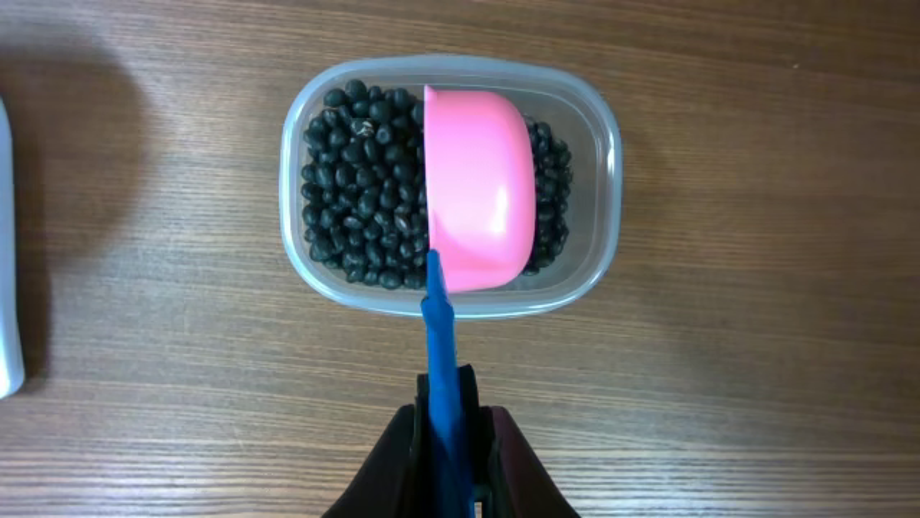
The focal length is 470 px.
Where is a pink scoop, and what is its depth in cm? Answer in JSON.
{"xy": [477, 143], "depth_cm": 13.9}
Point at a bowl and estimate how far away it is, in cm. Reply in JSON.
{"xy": [551, 95], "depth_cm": 22.6}
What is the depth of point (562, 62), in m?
0.291
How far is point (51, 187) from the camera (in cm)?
27.6
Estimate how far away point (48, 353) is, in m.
0.281
